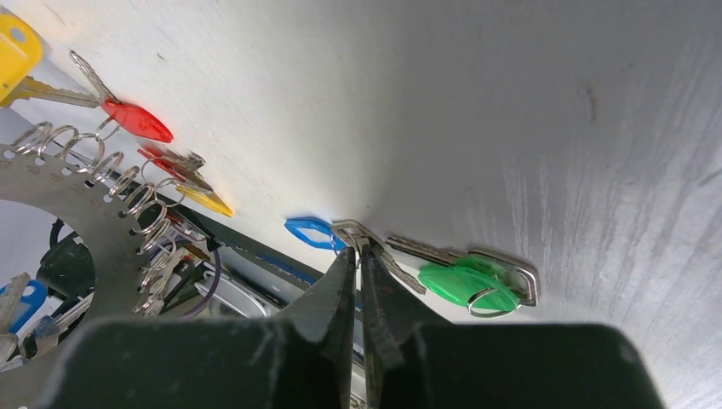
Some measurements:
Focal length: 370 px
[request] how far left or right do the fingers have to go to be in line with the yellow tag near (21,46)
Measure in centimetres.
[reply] left 14.4 centimetres
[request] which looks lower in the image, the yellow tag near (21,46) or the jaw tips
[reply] the jaw tips
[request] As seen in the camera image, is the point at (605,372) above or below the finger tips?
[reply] below
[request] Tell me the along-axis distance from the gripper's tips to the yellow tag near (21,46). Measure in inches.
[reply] 2.8 inches
